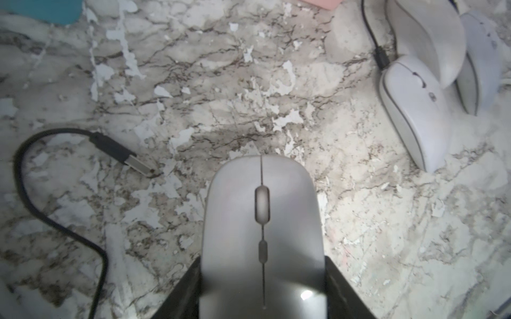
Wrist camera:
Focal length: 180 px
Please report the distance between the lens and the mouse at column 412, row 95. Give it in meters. About 0.155 m
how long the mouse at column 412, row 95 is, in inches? About 4.1 in
